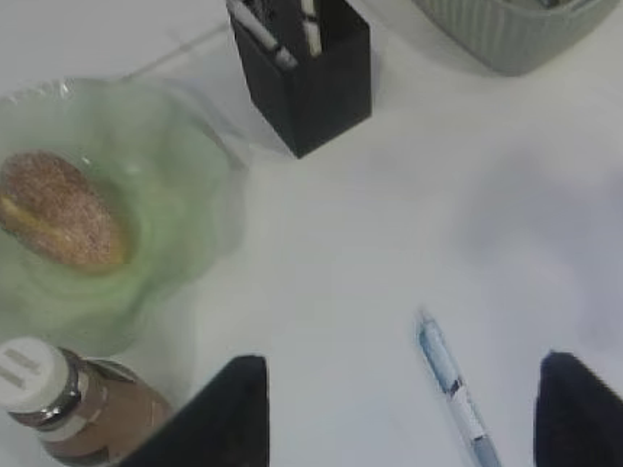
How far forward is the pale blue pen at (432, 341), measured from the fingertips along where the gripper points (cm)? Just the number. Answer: 31.8
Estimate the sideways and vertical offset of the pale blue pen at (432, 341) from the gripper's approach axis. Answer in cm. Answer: 2.5 right, 17.8 down
